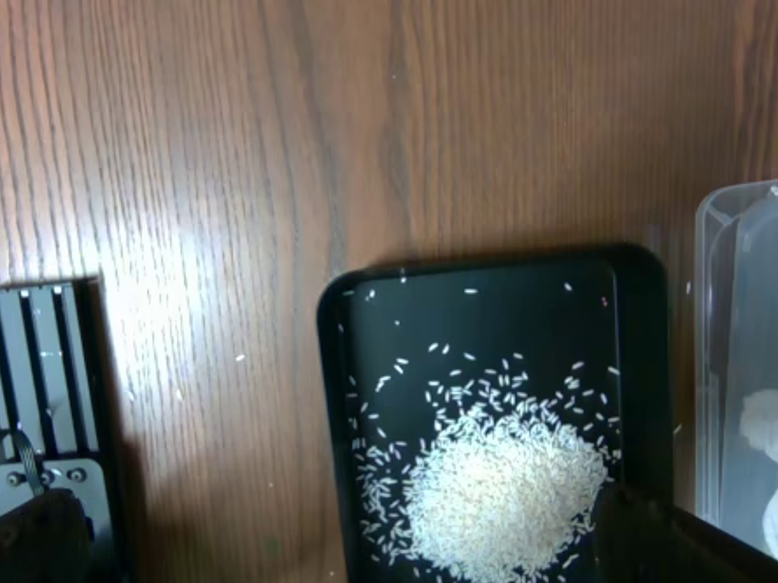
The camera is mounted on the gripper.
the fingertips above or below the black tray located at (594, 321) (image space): below
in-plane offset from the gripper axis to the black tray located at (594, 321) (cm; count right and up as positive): (16, -8)
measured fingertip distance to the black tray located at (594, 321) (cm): 30
